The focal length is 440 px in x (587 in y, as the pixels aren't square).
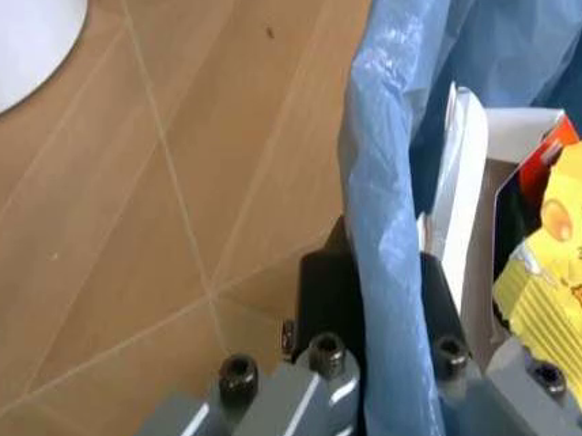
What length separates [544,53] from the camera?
0.604 ft

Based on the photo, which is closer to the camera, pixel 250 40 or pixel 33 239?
pixel 33 239

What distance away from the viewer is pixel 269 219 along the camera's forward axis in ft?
1.79

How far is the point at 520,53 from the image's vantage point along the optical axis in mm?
184

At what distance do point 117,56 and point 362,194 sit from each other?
0.67m

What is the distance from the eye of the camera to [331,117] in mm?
607

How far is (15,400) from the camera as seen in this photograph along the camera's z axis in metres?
0.48

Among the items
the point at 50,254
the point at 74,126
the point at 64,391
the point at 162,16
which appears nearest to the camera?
the point at 64,391

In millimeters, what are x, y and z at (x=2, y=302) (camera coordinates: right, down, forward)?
(-328, 73, 525)

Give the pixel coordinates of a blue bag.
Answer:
[390,268]

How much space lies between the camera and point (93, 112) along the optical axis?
639 millimetres

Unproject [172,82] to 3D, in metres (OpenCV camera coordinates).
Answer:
(-0.169, -0.146, 0.656)

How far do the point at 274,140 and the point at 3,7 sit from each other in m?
0.35

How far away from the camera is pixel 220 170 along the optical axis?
0.58 metres

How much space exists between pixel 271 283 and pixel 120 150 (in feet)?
0.84

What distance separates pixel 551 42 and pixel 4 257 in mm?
590

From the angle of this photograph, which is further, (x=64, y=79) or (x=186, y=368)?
(x=64, y=79)

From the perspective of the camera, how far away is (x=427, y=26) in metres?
0.12
